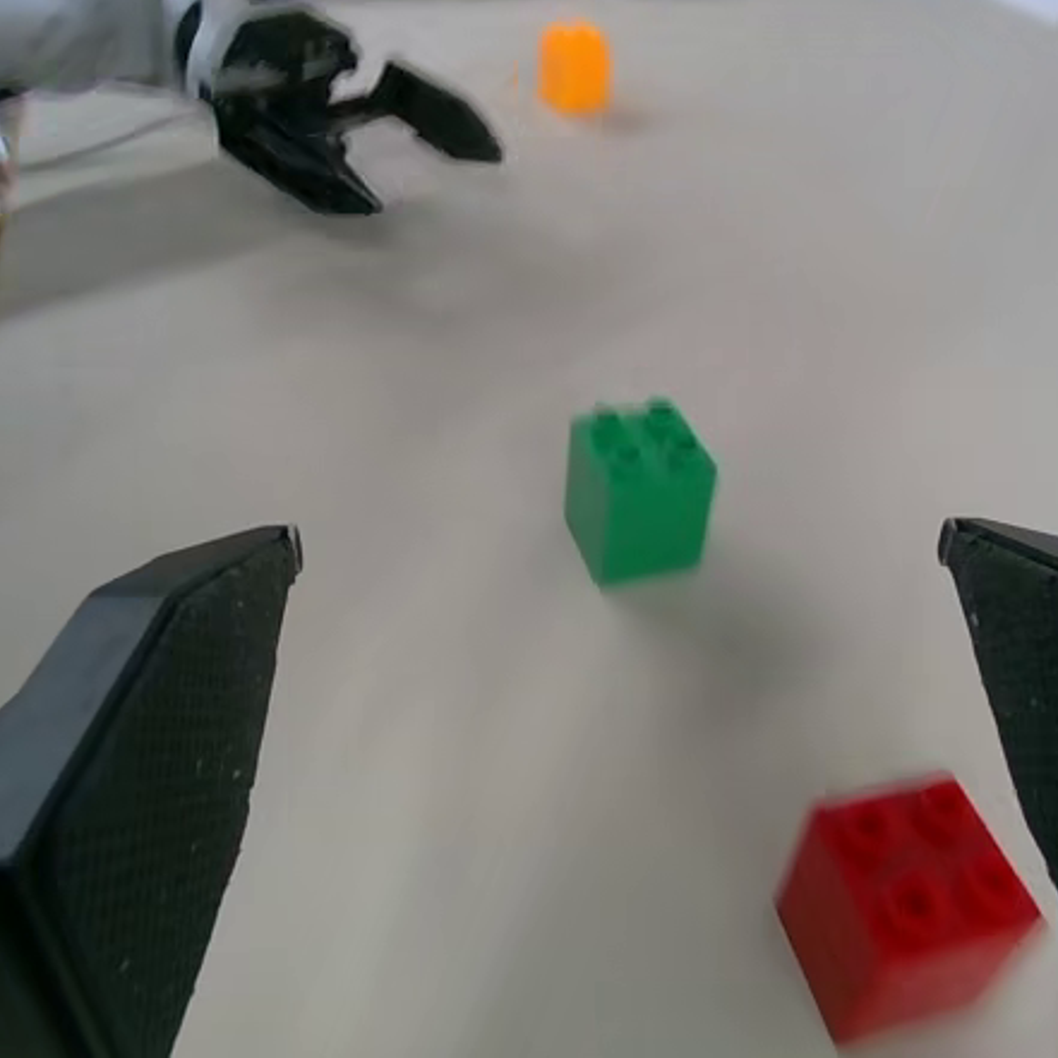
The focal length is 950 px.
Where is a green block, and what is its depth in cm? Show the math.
Position in the image: (639, 471)
Opposite edges: (629, 409), (652, 573)
Size in pixels = sqrt((652 - 629)**2 + (573 - 409)**2) = 166 px
Physical size ~ 4.7 cm
Depth = focal length * physical size / size in pixels = 950 * 4.7 / 166 = 26.9 cm
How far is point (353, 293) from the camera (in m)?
0.380
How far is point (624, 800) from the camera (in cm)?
21.5
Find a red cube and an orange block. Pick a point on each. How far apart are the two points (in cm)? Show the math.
Red cube: pixel (908, 912), depth ~ 16.3 cm
Orange block: pixel (576, 56), depth ~ 53.8 cm
Offset in the image plane ~ 31.9 cm
Depth offset = 53.8 - 16.3 = 37.5 cm
Straight-line distance = sqrt(offset in the image plane**2 + depth offset**2) = sqrt(31.9**2 + 37.5**2) = 49.2 cm
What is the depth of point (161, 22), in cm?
39.9
